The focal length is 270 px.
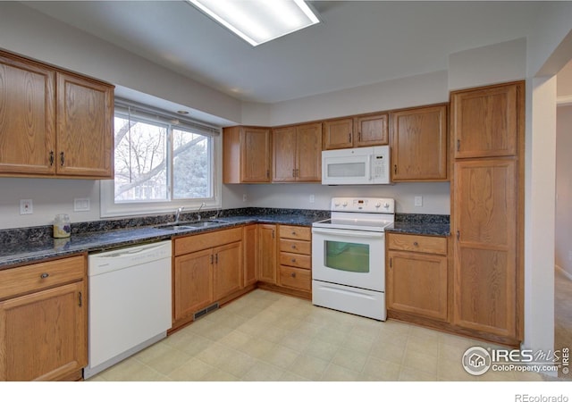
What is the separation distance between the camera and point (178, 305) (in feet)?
7.87

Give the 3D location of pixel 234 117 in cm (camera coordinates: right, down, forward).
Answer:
(-64, -103, 338)

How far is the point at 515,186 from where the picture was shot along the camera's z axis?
208cm

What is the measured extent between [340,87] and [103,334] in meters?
3.11

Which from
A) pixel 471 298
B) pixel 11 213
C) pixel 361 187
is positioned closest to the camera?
pixel 11 213

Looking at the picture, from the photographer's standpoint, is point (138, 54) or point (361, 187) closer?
point (138, 54)

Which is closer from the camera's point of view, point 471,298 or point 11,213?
point 11,213

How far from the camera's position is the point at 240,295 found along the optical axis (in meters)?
3.20

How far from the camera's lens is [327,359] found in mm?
2029

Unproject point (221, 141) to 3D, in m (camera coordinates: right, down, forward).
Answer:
(-0.87, -0.80, 3.66)

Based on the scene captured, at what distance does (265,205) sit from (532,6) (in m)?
3.26

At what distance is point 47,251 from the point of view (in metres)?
1.63

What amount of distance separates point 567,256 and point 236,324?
4.47 meters

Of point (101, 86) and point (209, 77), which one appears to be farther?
point (209, 77)

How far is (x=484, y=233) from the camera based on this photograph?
2.20 m

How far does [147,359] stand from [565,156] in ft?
17.9

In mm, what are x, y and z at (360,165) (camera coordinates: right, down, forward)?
(814, -385, 2975)

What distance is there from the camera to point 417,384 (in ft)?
2.53

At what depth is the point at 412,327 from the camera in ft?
8.17

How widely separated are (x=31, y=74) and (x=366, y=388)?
249 centimetres

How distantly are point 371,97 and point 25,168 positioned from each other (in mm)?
2983

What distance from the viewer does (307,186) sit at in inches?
147

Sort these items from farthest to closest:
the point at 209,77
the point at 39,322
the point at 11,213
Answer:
1. the point at 209,77
2. the point at 11,213
3. the point at 39,322
